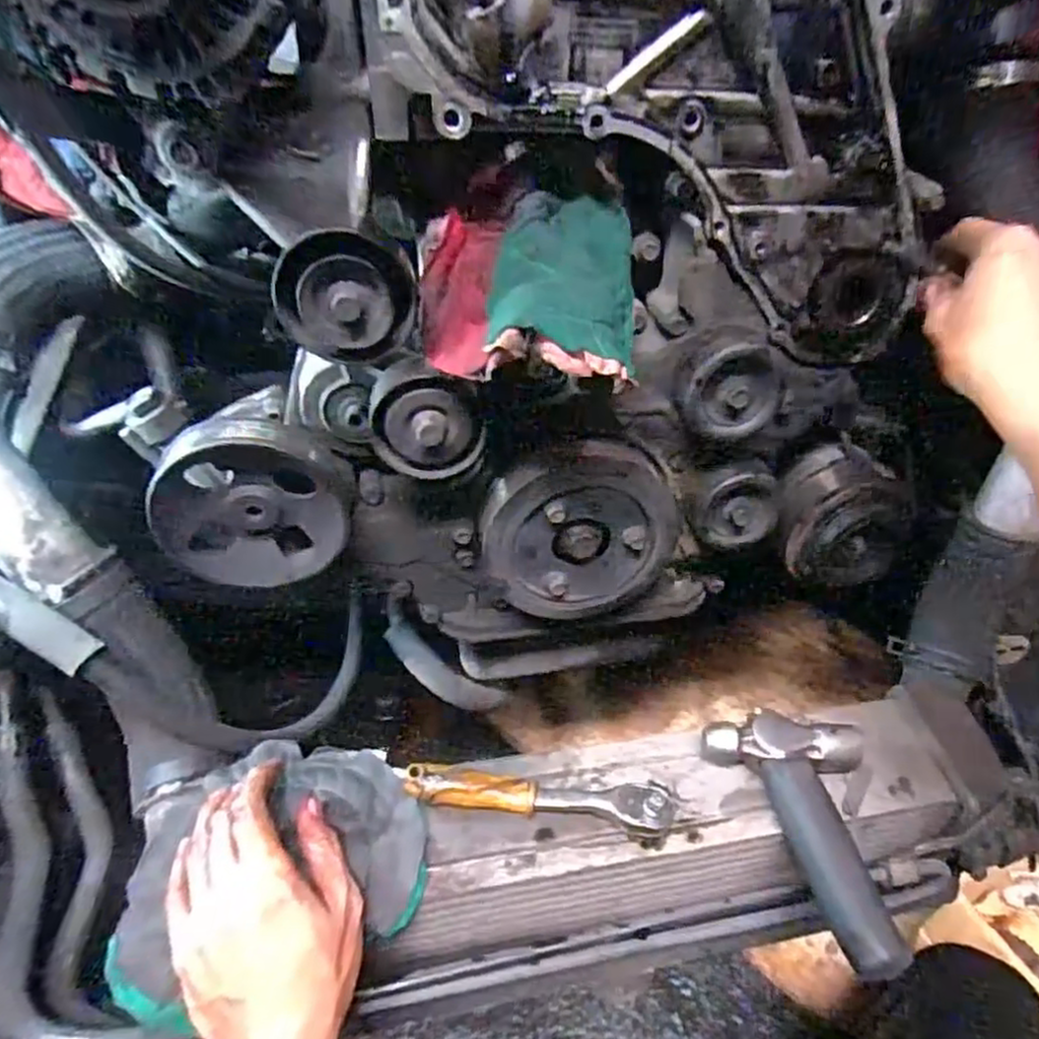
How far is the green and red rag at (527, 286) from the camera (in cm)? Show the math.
Edges: (420, 289), (633, 289)
Actual size across the view ≈ 13.0 cm
Size in pixels = 633 - 420 = 213 px
Focal length ≈ 710 px
Distance = focal length × actual size / size in pixels = 710 × 13.0 / 213 = 43.3 cm
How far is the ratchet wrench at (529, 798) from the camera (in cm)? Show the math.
Edges: (400, 769), (679, 817)
Actual size across the view ≈ 19.0 cm
Size in pixels = √((679 - 400)² + (817 - 769)²) = 283 px
Distance = focal length × actual size / size in pixels = 710 × 19.0 / 283 = 47.7 cm
